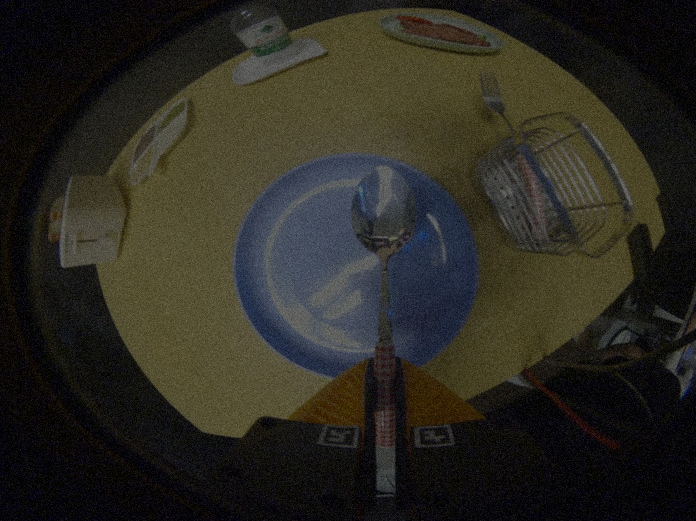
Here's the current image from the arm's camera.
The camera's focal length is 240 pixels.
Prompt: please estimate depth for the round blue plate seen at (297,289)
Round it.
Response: Around 21 centimetres.

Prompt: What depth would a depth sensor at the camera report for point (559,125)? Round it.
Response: It's about 15 centimetres away.

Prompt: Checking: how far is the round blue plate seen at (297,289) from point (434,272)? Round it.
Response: Around 12 centimetres.

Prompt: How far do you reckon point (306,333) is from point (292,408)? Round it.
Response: That's roughly 13 centimetres.

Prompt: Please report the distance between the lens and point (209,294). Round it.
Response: I'd say 23 centimetres.

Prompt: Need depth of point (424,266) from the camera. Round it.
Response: I'd say 18 centimetres.

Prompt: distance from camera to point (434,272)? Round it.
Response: Somewhere near 18 centimetres.

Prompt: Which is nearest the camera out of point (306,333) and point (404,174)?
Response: Point (404,174) is nearer the lens.

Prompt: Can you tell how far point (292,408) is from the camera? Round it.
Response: The depth is 22 centimetres.

